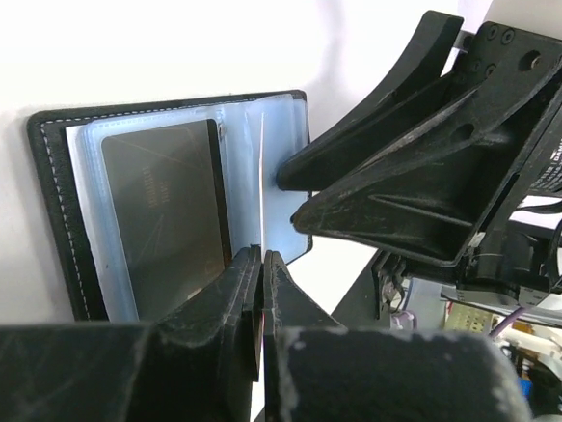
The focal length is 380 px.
Along the camera's viewing axis, point (519, 102) is 6 inches out.
The depth of point (360, 57) is 11 inches.
Seen from the camera, point (499, 77) lies at a depth of 6 inches.
The real-world distance between point (347, 206) and point (519, 102) is approximately 3 inches.
Point (499, 77) and point (360, 57) sit about 6 inches from each other.
Point (308, 189) sits 8 inches from the camera.
